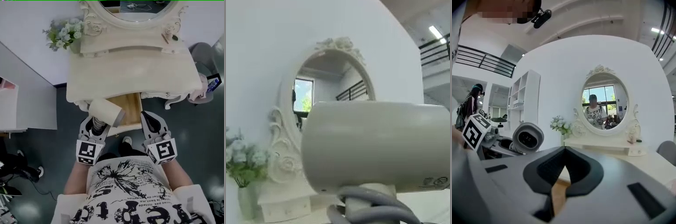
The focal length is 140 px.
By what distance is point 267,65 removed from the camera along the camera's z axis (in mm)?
633

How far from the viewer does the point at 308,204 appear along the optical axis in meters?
0.453

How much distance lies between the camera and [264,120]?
579 mm

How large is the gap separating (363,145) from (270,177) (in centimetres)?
58.2

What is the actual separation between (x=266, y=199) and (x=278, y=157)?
17.6 centimetres

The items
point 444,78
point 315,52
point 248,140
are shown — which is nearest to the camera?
point 248,140

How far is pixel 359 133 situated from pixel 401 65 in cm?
119.8

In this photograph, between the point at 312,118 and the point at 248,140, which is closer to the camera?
the point at 312,118

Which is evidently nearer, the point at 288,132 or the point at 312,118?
the point at 312,118

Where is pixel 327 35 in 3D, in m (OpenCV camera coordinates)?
(-0.073, -0.419, 0.787)

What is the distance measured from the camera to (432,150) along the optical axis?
0.210 ft

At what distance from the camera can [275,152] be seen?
1.814 feet

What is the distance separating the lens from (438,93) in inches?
138.31

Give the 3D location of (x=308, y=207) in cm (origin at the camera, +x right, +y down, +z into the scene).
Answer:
(-13.0, 34.4, 45.0)

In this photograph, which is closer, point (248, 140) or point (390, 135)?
point (390, 135)

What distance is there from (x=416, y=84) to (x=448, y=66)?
2142 millimetres

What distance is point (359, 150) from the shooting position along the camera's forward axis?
0.230 feet

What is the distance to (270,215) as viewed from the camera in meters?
0.390

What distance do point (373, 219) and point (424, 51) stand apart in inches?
176.71

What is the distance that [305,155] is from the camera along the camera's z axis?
0.249 feet

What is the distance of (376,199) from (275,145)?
1.900 feet

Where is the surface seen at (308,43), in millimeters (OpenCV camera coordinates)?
(-155, -343, 732)

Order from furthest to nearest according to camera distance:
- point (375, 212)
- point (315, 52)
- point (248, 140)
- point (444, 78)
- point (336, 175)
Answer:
point (444, 78) → point (315, 52) → point (248, 140) → point (336, 175) → point (375, 212)
